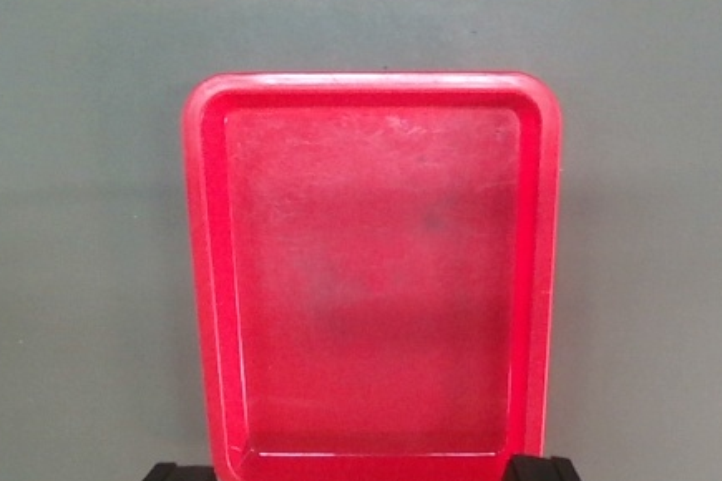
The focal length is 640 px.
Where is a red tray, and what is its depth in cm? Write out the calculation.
Position in the image: (372, 209)
Edge pixels: (196, 287), (551, 284)
Apparent size = √((551 − 196)² + (287 − 284)²) = 355 px
True size ≈ 26.4 cm
Distance = focal length × true size / apparent size = 640 × 26.4 / 355 = 47.6 cm
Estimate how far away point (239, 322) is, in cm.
51.2
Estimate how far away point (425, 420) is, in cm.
53.4
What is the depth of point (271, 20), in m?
0.456
